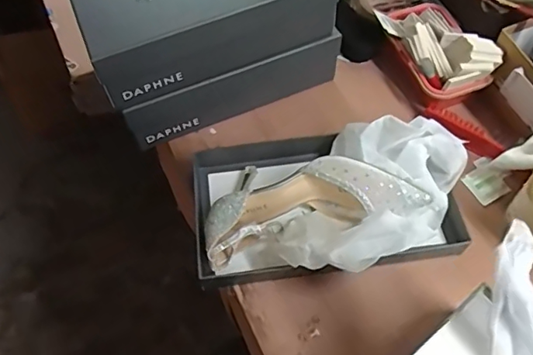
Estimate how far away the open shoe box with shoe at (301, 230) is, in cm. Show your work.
Edges: (205, 255), (466, 156)
True size parallel to the image plane ≈ 31.8 cm
Size in pixels = sqrt((466 - 205)^2 + (255 - 156)^2) = 279 px
Focal length ≈ 500 px
Distance from the camera = focal length * true size / size in pixels = 500 * 31.8 / 279 = 57.0 cm
